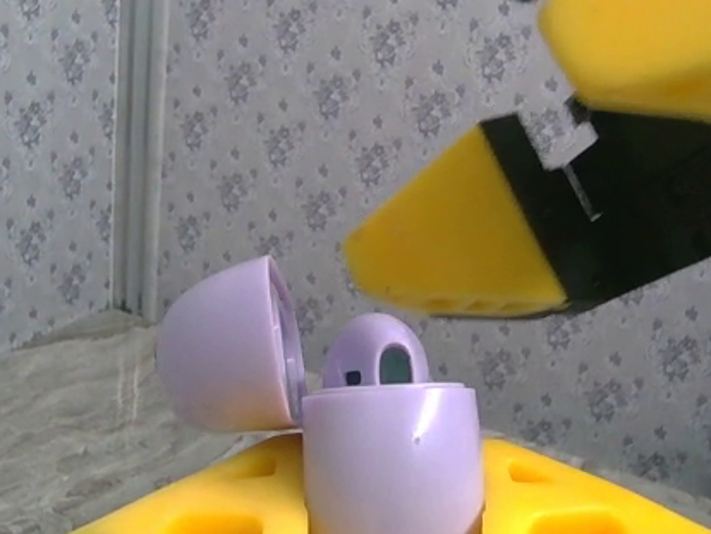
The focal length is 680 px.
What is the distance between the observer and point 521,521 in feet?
0.222

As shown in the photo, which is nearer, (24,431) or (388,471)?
(388,471)

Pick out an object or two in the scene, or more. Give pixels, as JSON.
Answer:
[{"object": "lid", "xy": [229, 340]}]

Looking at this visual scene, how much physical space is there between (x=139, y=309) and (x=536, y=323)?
515 millimetres

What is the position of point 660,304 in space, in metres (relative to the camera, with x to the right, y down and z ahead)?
(0.304, 0.037, 0.664)

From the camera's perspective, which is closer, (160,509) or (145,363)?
(160,509)

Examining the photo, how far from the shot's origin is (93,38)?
29.45 inches

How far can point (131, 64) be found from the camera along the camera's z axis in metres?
0.800

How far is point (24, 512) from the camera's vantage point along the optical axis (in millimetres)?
496

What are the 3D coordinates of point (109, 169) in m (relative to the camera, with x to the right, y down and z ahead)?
(-0.303, -0.121, 0.829)

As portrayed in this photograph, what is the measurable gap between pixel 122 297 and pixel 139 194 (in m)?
0.140

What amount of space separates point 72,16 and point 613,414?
2.347ft

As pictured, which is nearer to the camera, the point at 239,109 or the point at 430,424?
the point at 430,424

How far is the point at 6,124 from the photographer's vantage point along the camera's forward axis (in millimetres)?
675

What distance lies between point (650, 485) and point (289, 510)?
645mm

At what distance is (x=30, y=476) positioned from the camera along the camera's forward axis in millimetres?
535

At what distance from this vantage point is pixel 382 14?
2.328 feet

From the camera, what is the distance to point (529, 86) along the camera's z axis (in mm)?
669
